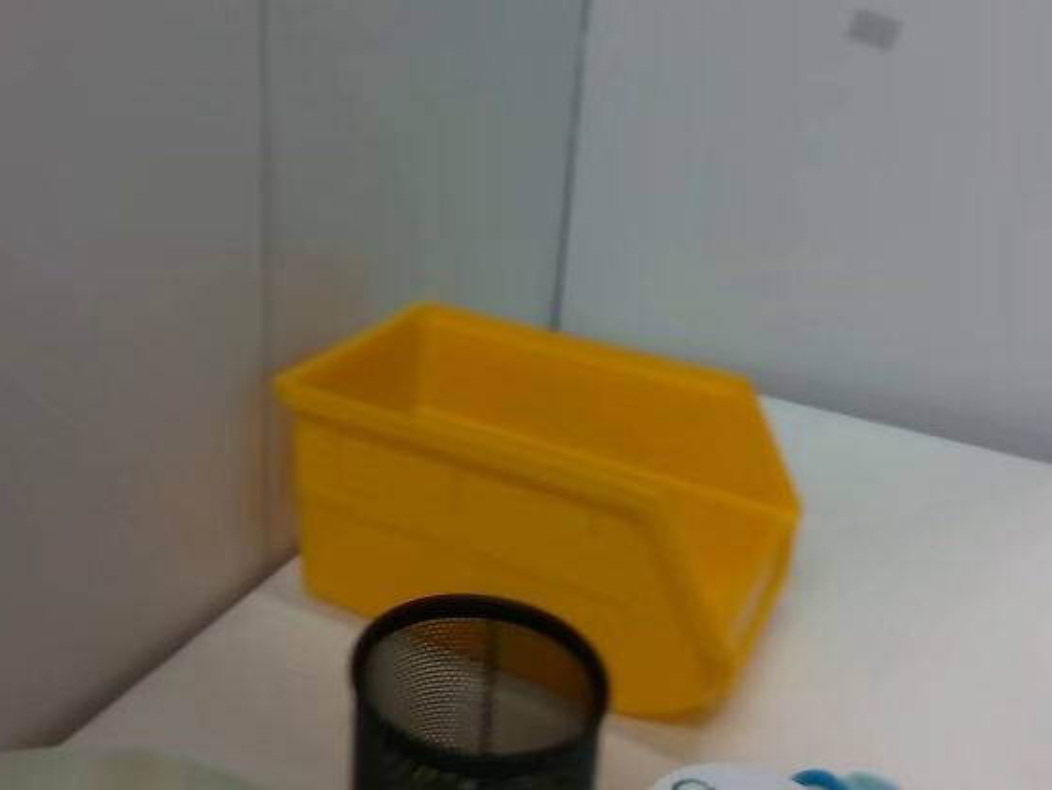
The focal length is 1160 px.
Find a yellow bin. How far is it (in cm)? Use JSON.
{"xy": [538, 484], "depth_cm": 48.3}
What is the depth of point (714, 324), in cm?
89.1
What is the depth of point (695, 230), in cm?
87.6
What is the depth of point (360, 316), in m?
0.644
